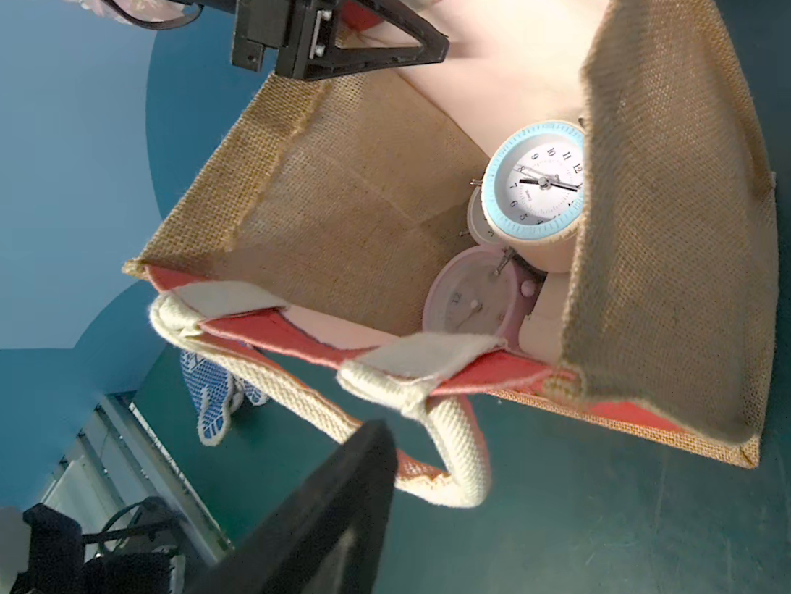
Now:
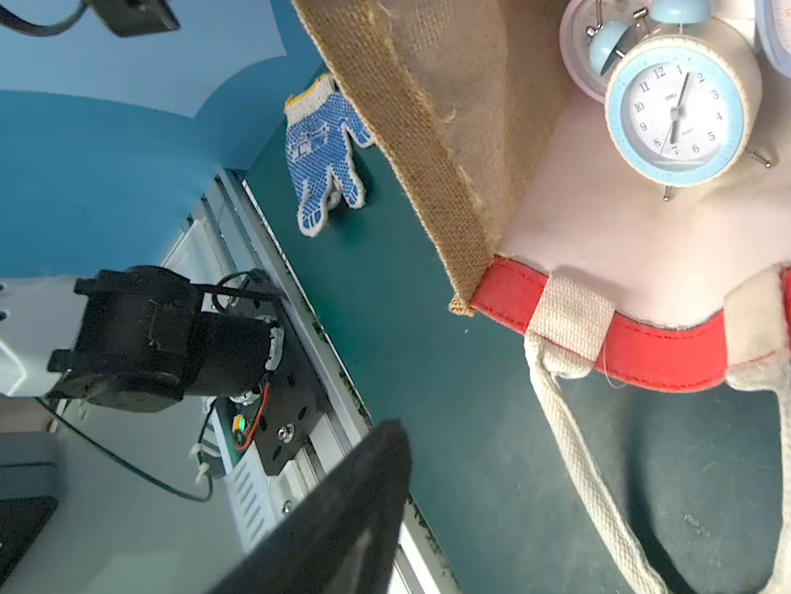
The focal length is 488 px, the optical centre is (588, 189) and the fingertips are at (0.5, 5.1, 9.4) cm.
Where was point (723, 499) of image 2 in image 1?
[603, 584]
